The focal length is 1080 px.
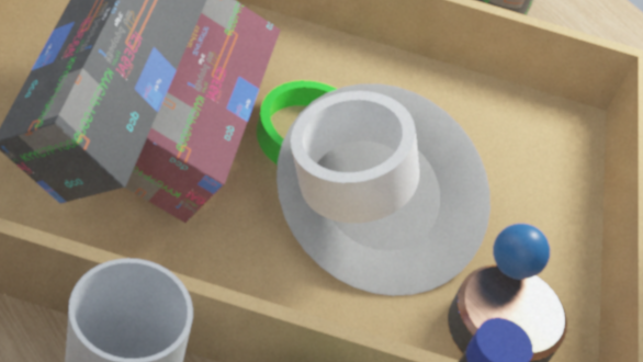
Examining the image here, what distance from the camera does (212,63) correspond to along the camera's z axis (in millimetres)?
867

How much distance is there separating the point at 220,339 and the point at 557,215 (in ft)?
1.12

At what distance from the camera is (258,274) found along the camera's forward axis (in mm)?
836

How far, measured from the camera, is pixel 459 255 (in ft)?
2.88

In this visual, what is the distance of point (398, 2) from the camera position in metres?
1.00

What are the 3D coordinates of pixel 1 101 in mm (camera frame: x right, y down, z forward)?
(-269, -67, 892)

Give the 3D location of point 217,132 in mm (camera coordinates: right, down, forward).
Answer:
(-80, -38, 832)

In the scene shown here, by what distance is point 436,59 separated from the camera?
104.4 centimetres

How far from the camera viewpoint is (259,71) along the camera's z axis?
0.89m

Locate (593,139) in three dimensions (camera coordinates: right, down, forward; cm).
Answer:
(25.2, -3.8, 101.7)

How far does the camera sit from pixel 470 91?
3.362ft

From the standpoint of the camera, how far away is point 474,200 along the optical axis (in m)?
0.90

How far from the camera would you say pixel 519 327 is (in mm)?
569
